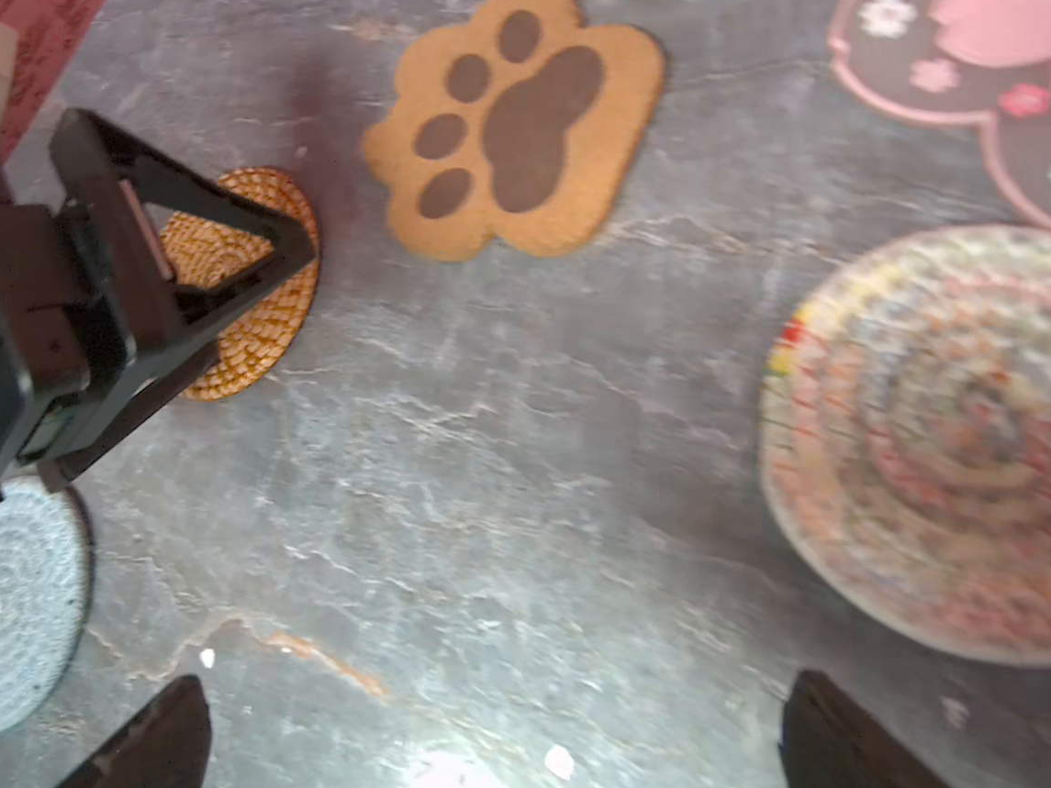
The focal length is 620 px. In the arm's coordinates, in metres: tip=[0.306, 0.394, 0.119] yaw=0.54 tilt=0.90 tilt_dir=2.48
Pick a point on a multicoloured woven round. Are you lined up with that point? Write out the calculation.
Multicoloured woven round: at (1008, 439)
Where the gripper would land if lowered vertically: (625, 660)
Gap right in the picture ~ 0.103 m
Gap up in the picture ~ 0.051 m
Picture right, in the arm's axes = (cos(yaw), sin(yaw)) = (cos(0.54), sin(0.54)) = (0.858, 0.514)
Picture up, in the arm's axes = (-sin(yaw), cos(yaw)) = (-0.514, 0.858)
Move = gap right * picture right + gap up * picture up = 0.103 * (0.858, 0.514) + 0.051 * (-0.514, 0.858) = (0.062, 0.097) m
Target = tip + move = (0.306, 0.394) + (0.062, 0.097) = (0.368, 0.491) m
Distance to move = sqrt(0.062**2 + 0.097**2) = 0.115 m
Lined up (within 0.02 m)? 0.115 >= 0.02, so no
